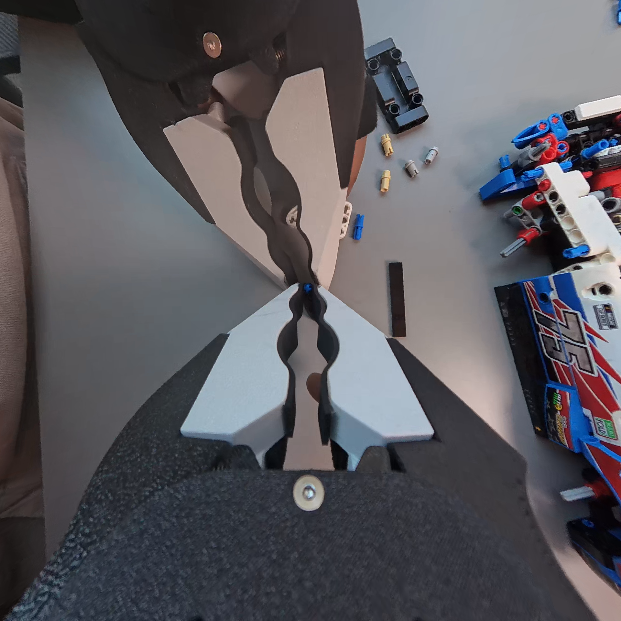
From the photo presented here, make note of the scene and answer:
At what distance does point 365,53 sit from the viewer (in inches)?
6.59

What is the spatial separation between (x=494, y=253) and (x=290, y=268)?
13.3 cm

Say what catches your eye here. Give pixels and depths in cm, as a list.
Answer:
- black flat tile (396,299): 16.7 cm
- loose blue pin (358,226): 16.6 cm

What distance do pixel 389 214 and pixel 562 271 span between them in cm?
10.0

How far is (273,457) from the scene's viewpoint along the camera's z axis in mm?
164

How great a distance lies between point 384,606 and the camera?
3.8 cm

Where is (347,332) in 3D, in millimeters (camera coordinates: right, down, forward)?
(14, 8, 97)

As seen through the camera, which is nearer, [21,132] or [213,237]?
[213,237]

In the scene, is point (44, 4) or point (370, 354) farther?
point (44, 4)

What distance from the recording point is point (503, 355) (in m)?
0.17

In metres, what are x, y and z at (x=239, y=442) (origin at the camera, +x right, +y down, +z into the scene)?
(-0.017, 0.032, 0.063)

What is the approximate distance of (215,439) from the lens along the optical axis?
6.3cm

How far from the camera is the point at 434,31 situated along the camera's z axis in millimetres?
175

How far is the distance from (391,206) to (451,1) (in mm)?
146

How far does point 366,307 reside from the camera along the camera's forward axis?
169 millimetres

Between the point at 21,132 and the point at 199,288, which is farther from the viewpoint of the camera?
the point at 21,132

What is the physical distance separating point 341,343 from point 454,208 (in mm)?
139

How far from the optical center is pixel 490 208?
0.561ft
